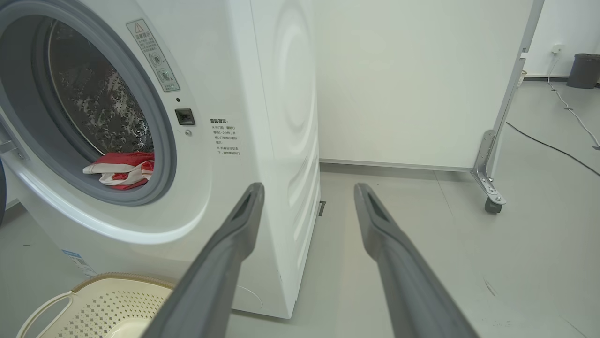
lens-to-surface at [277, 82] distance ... 35 cm
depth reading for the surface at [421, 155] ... 88 cm
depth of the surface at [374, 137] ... 88 cm
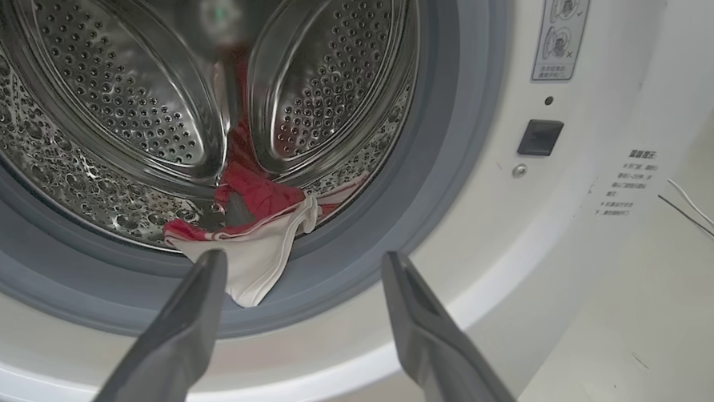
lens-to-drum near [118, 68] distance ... 50 cm
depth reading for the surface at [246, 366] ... 30 cm
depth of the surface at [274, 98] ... 56 cm
